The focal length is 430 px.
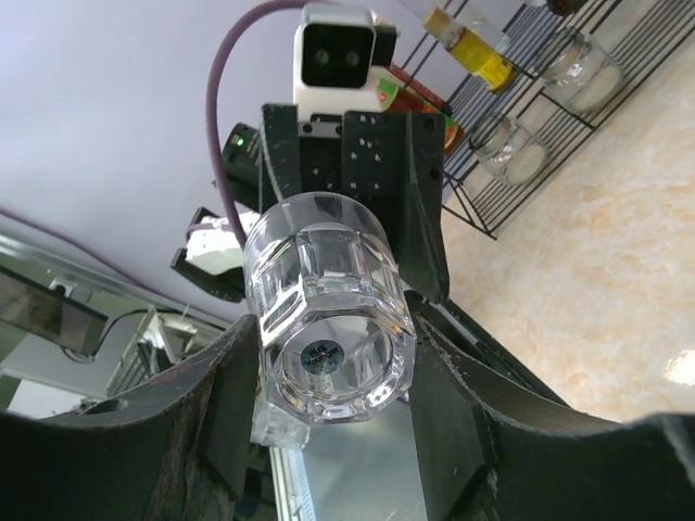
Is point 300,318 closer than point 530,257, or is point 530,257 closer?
point 300,318

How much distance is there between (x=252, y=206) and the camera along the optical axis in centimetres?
34.6

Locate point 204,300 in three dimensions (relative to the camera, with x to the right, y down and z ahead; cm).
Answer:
(-29.6, 7.5, 88.3)

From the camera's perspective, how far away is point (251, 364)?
127mm

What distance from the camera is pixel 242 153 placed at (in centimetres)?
31.7

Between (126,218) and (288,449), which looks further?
(288,449)

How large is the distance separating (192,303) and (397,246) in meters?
0.717

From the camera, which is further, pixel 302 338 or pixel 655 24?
pixel 655 24

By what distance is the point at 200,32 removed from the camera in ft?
2.212

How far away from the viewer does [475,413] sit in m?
0.075

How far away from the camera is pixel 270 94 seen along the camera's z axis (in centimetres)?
76.7

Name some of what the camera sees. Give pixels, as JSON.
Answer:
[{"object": "glass", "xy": [325, 327]}]

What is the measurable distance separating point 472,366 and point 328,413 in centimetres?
5.4

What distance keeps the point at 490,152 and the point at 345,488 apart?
2.072ft

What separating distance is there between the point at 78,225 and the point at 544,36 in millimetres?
863

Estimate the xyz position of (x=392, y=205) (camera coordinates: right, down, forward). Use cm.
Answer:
(2.8, -3.6, 26.3)

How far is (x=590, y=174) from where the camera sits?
0.593 m

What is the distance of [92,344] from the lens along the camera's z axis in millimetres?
787
